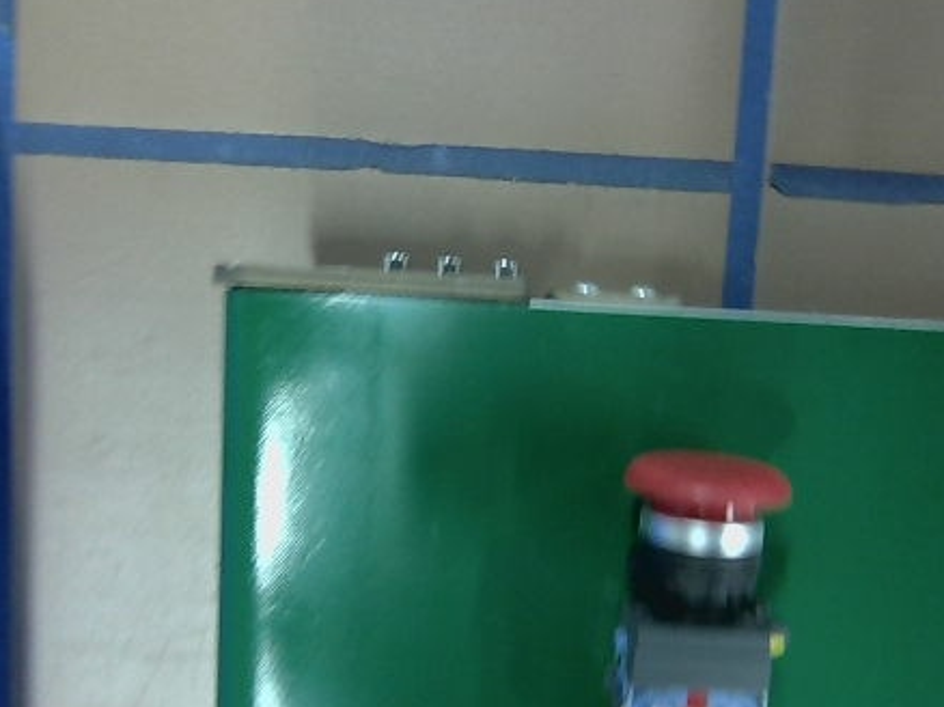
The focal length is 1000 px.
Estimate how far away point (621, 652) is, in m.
0.25
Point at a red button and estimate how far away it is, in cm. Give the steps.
Location: (692, 486)
Endpoints: (625, 476), (790, 495)
Span in the image = √((790 − 625)² + (495 − 476)²) = 166 px
Actual span ≈ 4.1 cm
Distance = focal length × actual span ÷ span in the image = 1000 × 4.1 ÷ 166 = 24.7 cm
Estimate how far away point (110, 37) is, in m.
0.32
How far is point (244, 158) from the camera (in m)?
0.32
